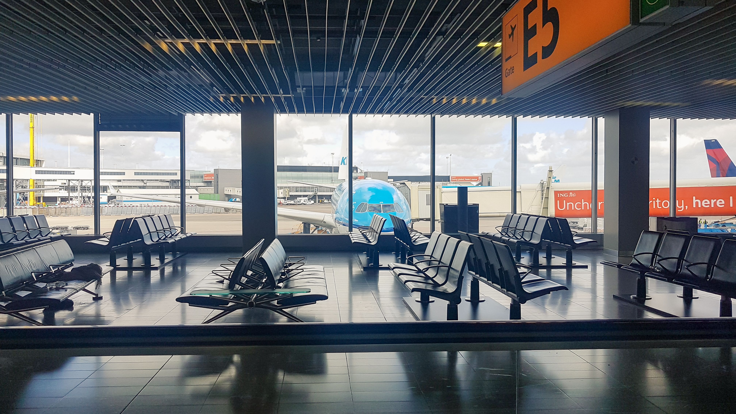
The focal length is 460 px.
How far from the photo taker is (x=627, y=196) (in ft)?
32.7

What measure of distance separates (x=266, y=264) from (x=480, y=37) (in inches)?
139

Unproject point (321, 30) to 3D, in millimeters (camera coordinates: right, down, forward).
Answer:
(-591, -2241, 5844)

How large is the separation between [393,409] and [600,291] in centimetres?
470

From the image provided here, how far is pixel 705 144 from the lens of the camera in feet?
38.1

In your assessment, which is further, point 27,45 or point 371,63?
point 371,63

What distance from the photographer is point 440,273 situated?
16.4ft

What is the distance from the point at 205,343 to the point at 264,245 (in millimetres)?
6851

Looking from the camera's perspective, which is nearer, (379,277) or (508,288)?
(508,288)

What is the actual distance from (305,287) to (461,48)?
3.59m

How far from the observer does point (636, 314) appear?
497cm

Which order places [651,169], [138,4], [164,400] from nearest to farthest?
[164,400], [138,4], [651,169]

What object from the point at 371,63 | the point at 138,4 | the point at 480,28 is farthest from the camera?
the point at 371,63

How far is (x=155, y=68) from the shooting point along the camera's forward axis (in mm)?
6629

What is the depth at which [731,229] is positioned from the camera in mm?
11914

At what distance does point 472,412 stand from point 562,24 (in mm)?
2592

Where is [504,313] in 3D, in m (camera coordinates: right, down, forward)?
(1.48, 1.15, 5.00)

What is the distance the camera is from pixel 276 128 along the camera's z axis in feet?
34.3

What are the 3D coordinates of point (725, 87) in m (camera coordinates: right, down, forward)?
(5.86, -1.96, 7.56)

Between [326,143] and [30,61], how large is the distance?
5.91 meters

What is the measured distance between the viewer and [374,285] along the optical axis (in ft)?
22.0

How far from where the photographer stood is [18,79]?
278 inches

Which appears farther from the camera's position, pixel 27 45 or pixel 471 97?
pixel 471 97
